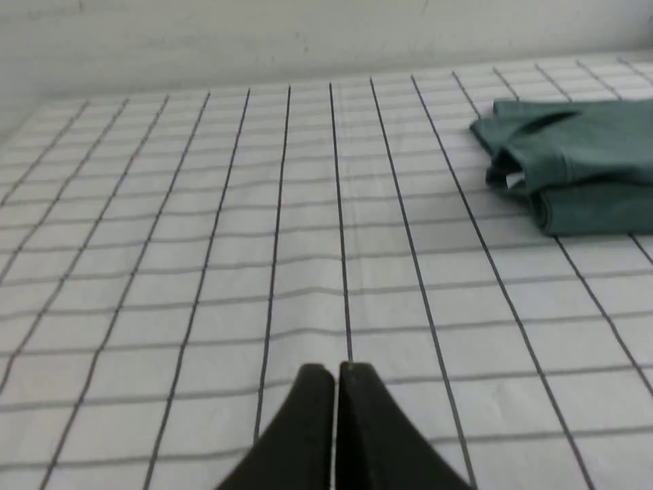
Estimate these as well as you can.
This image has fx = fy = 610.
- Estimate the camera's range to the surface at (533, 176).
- 15.5 inches
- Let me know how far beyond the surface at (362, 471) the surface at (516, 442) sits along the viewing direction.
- 7.6 inches
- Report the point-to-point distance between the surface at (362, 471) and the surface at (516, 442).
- 8.5 inches
